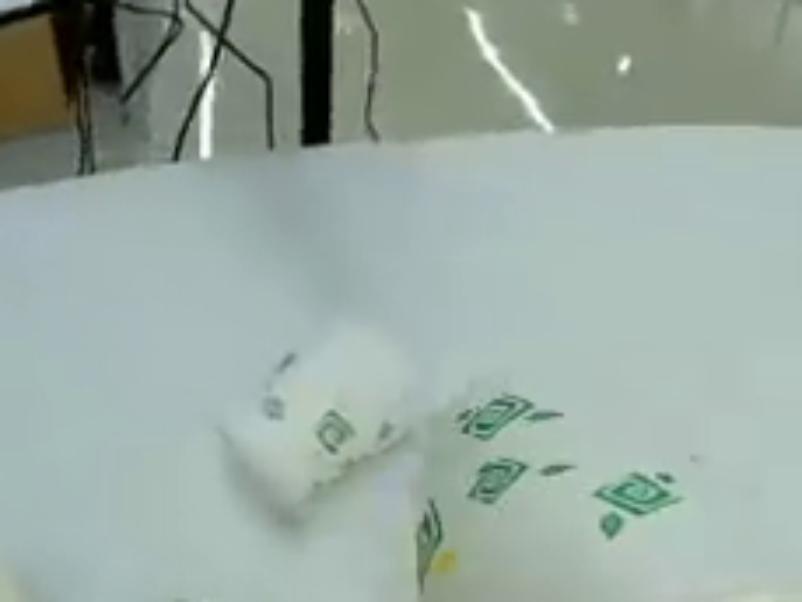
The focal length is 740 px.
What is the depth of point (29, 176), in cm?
164.2
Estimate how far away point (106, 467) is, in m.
0.344
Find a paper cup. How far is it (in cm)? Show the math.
Location: (327, 414)
Edge pixels: (245, 464), (402, 358)
Apparent size = √((402 - 245)² + (464 - 358)²) = 189 px
Physical size ≈ 8.6 cm
Distance = focal length · physical size / apparent size = 740 · 8.6 / 189 = 33.7 cm
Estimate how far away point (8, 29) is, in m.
1.532
